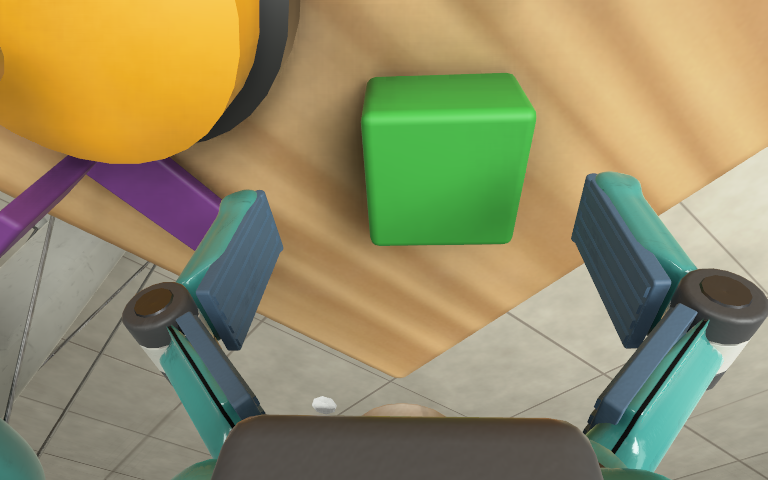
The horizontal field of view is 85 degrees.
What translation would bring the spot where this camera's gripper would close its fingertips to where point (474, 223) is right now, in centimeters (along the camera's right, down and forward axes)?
(2.5, 0.2, 3.3)

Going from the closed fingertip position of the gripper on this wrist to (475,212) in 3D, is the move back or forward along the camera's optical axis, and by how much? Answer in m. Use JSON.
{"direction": "forward", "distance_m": 0.030}

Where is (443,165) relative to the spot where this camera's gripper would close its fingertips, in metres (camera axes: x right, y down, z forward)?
(0.010, -0.018, 0.016)

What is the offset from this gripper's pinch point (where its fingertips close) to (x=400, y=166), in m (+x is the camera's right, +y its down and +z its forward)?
(-0.006, -0.018, 0.017)

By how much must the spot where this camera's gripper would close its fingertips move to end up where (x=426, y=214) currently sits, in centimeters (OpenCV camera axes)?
(0.5, -0.1, 3.1)

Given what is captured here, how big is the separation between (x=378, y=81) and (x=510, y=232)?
80 millimetres

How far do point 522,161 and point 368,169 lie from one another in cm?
5.5

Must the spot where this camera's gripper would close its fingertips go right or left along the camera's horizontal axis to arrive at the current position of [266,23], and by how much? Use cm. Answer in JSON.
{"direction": "left", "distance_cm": 5.0}

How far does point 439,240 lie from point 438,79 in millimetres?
63

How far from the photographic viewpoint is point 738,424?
190.4 cm

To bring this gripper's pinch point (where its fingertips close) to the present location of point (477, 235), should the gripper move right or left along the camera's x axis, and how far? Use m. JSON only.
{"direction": "right", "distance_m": 0.027}

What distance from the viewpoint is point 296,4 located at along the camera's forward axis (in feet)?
0.486

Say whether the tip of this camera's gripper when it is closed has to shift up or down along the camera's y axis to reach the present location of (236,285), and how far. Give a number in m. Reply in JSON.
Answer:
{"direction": "down", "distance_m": 0.021}

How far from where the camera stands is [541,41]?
16.1 centimetres

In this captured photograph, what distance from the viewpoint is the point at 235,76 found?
0.123 metres

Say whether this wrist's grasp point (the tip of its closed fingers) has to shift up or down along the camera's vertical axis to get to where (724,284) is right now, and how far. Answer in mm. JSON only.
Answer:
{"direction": "down", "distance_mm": 18}

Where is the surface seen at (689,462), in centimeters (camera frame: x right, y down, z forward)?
(157.2, 114.5, 217.0)

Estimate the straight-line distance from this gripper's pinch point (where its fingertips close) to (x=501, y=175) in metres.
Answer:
0.039

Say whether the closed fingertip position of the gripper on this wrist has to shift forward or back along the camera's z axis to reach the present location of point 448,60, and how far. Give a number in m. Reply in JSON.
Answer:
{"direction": "forward", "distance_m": 0.031}

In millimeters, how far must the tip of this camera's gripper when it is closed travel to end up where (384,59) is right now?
71
